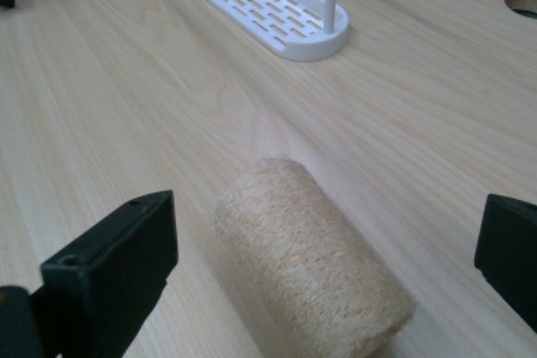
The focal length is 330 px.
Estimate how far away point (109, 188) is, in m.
0.190
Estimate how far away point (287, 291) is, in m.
0.114
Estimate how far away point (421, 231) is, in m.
0.170
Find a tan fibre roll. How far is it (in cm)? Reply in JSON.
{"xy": [313, 264], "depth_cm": 11.2}
